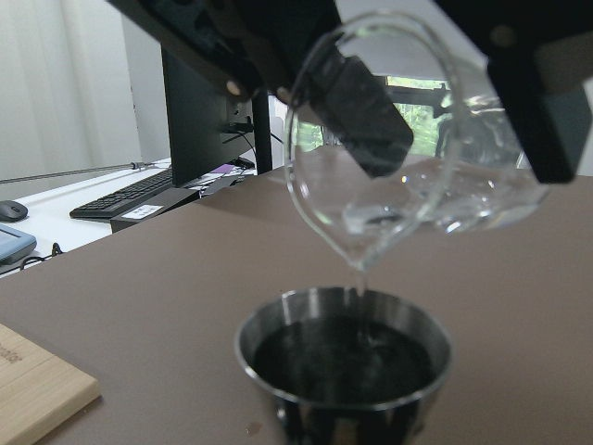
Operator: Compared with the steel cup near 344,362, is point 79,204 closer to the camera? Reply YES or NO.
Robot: NO.
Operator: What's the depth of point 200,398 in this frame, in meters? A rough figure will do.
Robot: Around 0.37m.
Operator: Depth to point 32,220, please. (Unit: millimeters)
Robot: 1066mm, roughly.
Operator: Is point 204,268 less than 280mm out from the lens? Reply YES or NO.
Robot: NO.
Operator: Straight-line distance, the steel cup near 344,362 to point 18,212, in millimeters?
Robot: Somewhere around 1170mm.
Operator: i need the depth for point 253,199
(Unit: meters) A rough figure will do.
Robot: It's about 0.87m away.
